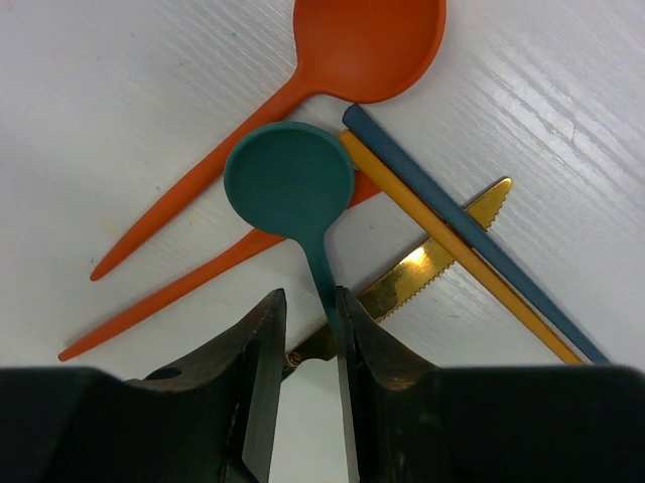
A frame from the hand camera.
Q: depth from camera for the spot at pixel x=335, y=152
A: 12.5 cm.
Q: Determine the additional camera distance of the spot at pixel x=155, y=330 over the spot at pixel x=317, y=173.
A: 6.3 cm.
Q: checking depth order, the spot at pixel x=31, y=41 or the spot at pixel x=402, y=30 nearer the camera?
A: The spot at pixel x=402, y=30.
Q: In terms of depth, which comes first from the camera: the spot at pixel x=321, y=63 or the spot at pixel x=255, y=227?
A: The spot at pixel x=321, y=63.
